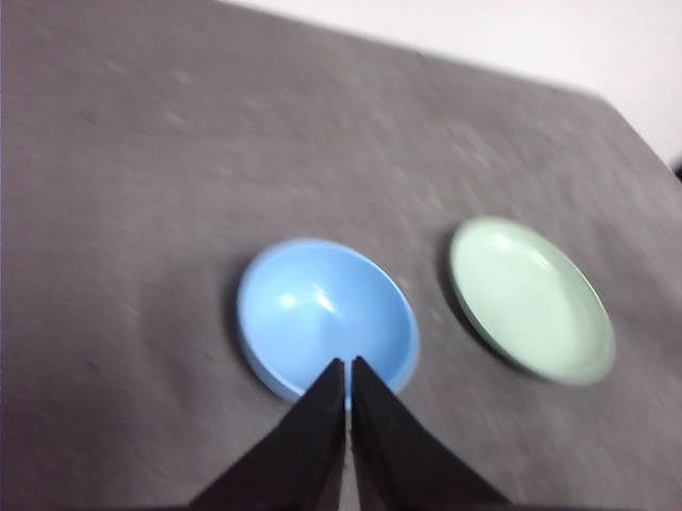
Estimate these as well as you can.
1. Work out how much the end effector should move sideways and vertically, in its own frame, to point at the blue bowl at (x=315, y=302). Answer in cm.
Move 2.8 cm to the left and 10.4 cm down.
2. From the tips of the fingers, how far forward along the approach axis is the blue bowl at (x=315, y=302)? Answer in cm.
It's 25.4 cm.
